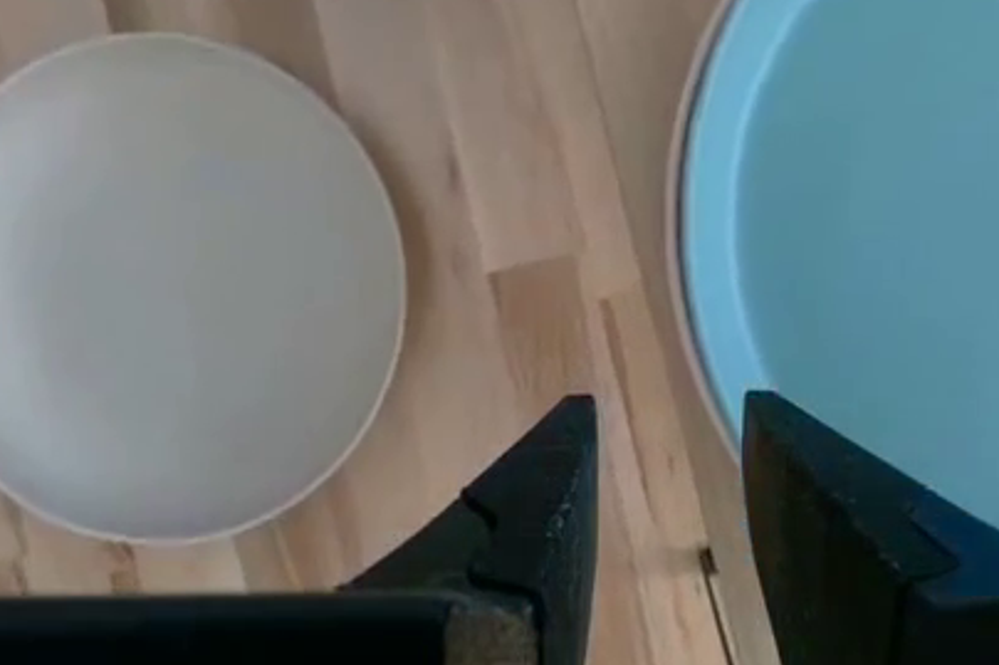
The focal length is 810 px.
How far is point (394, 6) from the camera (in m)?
0.34
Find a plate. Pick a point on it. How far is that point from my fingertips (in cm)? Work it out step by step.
Where the fingertips would meet: at (676, 429), depth: about 10.9 cm
Plate: at (154, 263), depth: about 33.3 cm
Forward = object depth - fingertip depth = 33.3 - 10.9 = 22.4 cm
Right of the fingertips: about -19.6 cm
Down from the fingertips: about -3.1 cm
Distance = sqrt(forward^2 + right^2 + down^2) = sqrt(22.4^2 + (-19.6)^2 + (-3.1)^2) = 29.9 cm
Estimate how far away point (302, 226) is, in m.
0.33
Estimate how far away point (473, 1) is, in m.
0.34
